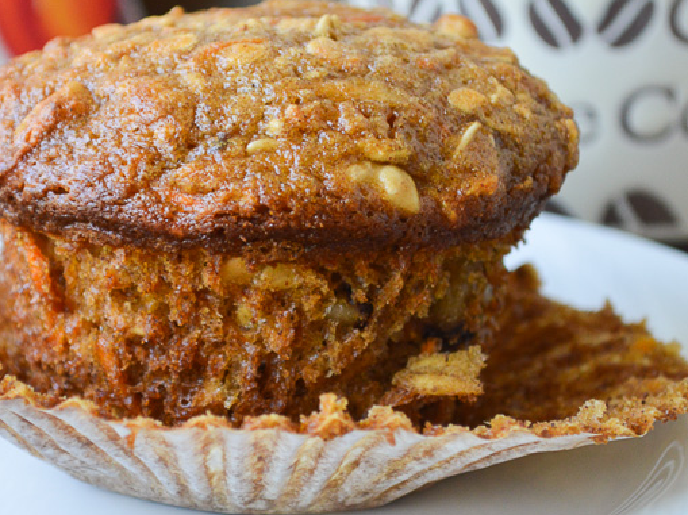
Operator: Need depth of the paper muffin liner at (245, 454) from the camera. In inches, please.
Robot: roughly 10.3 in
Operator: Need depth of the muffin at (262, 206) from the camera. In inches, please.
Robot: roughly 10.4 in
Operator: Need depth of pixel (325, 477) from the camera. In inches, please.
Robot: roughly 10.5 in
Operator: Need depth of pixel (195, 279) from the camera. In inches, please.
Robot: roughly 10.8 in
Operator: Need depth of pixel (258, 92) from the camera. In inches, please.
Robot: roughly 10.7 in
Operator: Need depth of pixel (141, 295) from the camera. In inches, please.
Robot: roughly 11.0 in
